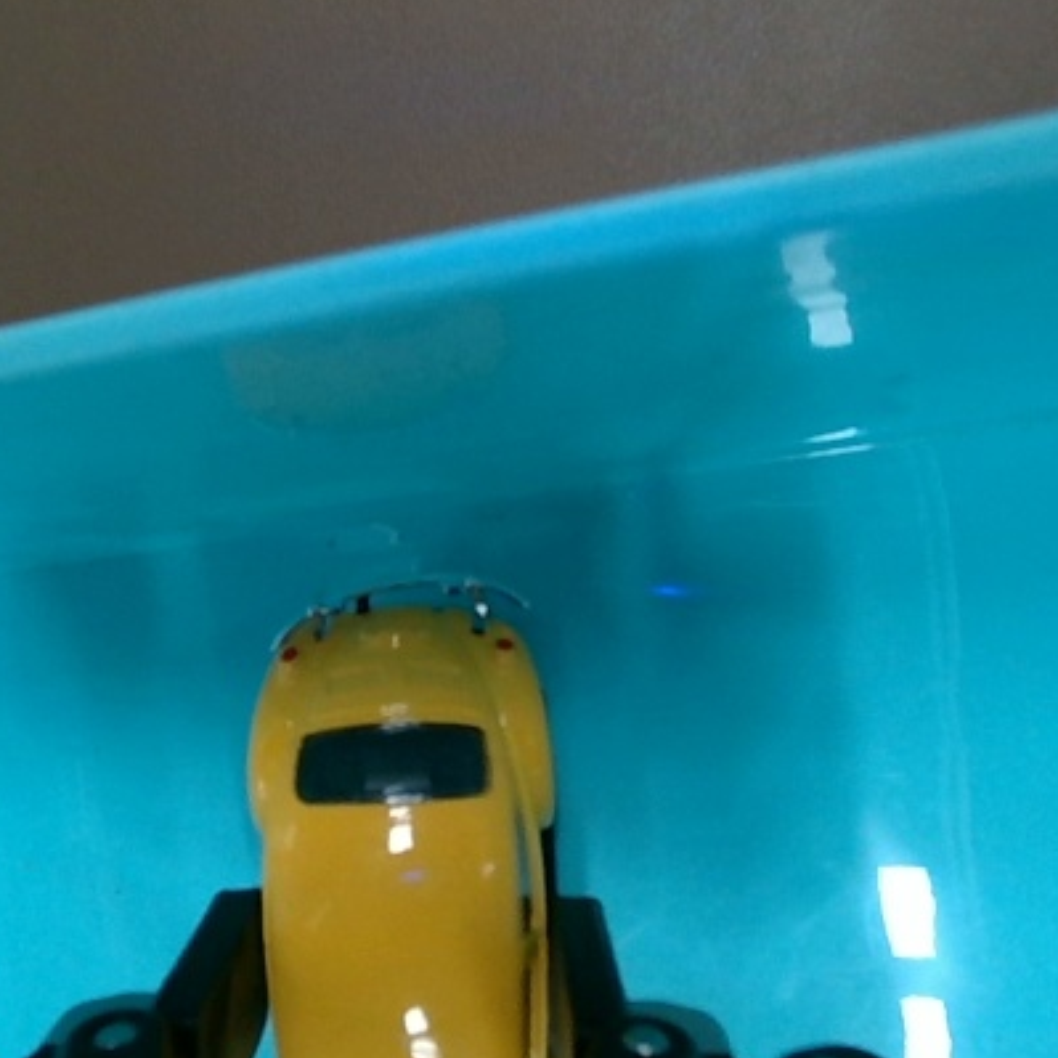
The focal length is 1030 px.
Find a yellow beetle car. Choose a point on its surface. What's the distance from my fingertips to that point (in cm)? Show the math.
Where the fingertips would meet: pixel (413, 953), depth ≈ 16.4 cm
Yellow beetle car: pixel (404, 961), depth ≈ 13.9 cm
Forward = object depth - fingertip depth = 13.9 - 16.4 = -2.5 cm
Right of the fingertips ≈ 0.0 cm
Down from the fingertips ≈ -0.8 cm
Distance = √(forward² + right² + down²) = √((-2.5)² + 0.0² + (-0.8)²) = 2.6 cm
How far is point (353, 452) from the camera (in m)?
0.132
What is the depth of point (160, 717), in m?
0.188
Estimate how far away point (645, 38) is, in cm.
16.6
